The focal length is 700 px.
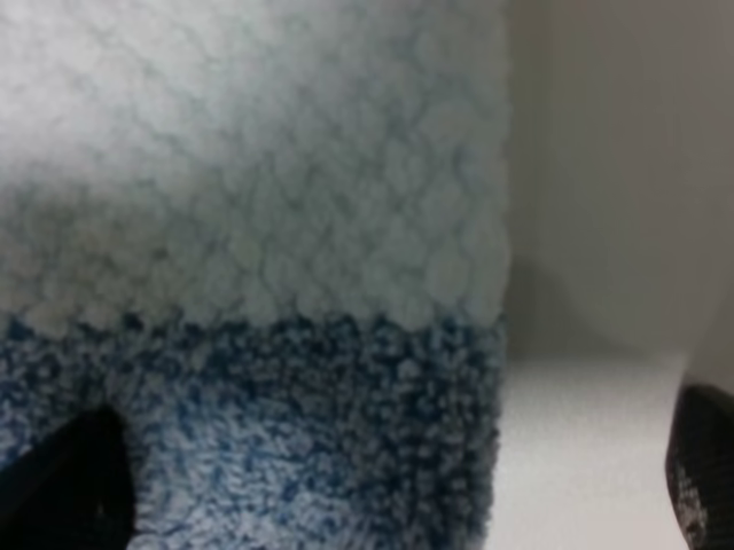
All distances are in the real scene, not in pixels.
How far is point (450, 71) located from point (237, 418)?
5.8cm

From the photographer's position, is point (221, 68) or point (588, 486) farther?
point (588, 486)

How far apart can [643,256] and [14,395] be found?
97 millimetres

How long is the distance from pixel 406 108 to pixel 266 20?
0.021 metres

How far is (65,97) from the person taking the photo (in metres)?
0.095

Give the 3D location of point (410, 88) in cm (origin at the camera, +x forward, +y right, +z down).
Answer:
(9.2, 0.6, -2.4)

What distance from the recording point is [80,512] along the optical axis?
9.4cm

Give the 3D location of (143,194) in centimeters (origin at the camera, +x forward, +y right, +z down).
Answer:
(9.8, -3.1, -1.1)

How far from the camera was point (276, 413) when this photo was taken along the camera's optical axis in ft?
0.340

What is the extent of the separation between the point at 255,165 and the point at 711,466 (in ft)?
0.252

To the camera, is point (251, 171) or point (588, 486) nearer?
point (251, 171)

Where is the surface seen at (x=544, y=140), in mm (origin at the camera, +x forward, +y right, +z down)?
(101, 26, -19)

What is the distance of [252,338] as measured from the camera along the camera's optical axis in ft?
0.331

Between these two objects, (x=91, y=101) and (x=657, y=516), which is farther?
(x=657, y=516)

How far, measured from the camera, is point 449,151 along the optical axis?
9.4 centimetres

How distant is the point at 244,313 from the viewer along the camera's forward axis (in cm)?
10.0

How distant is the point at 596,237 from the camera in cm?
10.6

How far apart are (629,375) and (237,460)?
0.064 meters

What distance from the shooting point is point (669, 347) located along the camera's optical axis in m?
0.112

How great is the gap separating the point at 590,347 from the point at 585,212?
23mm

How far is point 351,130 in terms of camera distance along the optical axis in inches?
3.70
